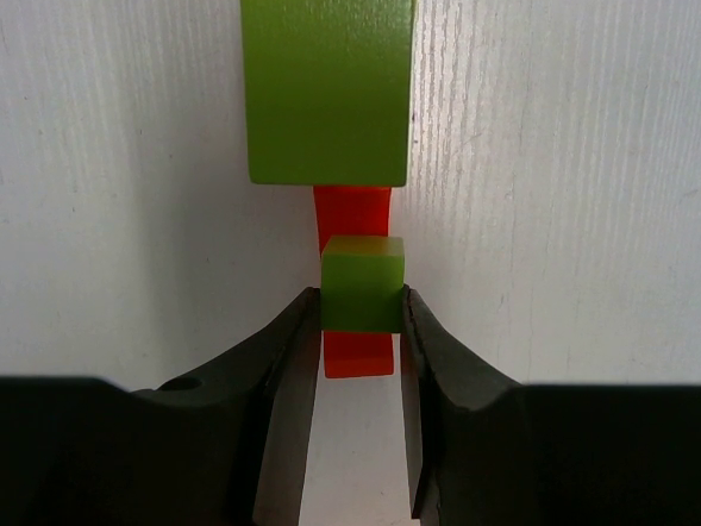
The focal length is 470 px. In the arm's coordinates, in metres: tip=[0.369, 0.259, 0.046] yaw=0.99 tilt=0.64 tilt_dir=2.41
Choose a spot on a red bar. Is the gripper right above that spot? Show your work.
Red bar: at (358, 355)
Going straight down, the gripper lands at: (361, 300)
Error right in the image ≈ 0.000 m
Error up in the image ≈ -0.025 m
Image right, in the arm's axes = (cos(yaw), sin(yaw)) = (cos(0.99), sin(0.99)) = (0.549, 0.836)
Image up, in the arm's axes = (-sin(yaw), cos(yaw)) = (-0.836, 0.549)
Move = error right × image right + error up × image up = 0.000 × (0.549, 0.836) + (-0.025) × (-0.836, 0.549) = (0.021, -0.014) m
New position = tip + move = (0.369, 0.259) + (0.021, -0.014) = (0.390, 0.245) m
Length of the move = √(0.021² + (-0.014)²) = 0.025 m
Lined up (within 0.02 m)? 0.025 ≥ 0.02, so no
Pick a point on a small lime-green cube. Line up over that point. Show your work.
Small lime-green cube: at (363, 281)
Going straight down, the gripper lands at: (361, 300)
Error right in the image ≈ 0.000 m
Error up in the image ≈ 0.009 m
Image right, in the arm's axes = (cos(yaw), sin(yaw)) = (cos(0.99), sin(0.99)) = (0.549, 0.836)
Image up, in the arm's axes = (-sin(yaw), cos(yaw)) = (-0.836, 0.549)
Move = error right × image right + error up × image up = 0.000 × (0.549, 0.836) + 0.009 × (-0.836, 0.549) = (-0.008, 0.005) m
New position = tip + move = (0.369, 0.259) + (-0.008, 0.005) = (0.361, 0.264) m
Length of the move = √((-0.008)² + 0.005²) = 0.009 m
Lined up before the move (within 0.02 m)? 0.009 < 0.02, so yes
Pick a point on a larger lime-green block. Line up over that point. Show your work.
Larger lime-green block: at (327, 69)
Going straight down, the gripper lands at: (361, 300)
Error right in the image ≈ -0.010 m
Error up in the image ≈ 0.062 m
Image right, in the arm's axes = (cos(yaw), sin(yaw)) = (cos(0.99), sin(0.99)) = (0.549, 0.836)
Image up, in the arm's axes = (-sin(yaw), cos(yaw)) = (-0.836, 0.549)
Move = error right × image right + error up × image up = -0.010 × (0.549, 0.836) + 0.062 × (-0.836, 0.549) = (-0.057, 0.026) m
New position = tip + move = (0.369, 0.259) + (-0.057, 0.026) = (0.312, 0.285) m
Length of the move = √((-0.057)² + 0.026²) = 0.063 m
Lined up before the move (within 0.02 m)? 0.063 ≥ 0.02, so no
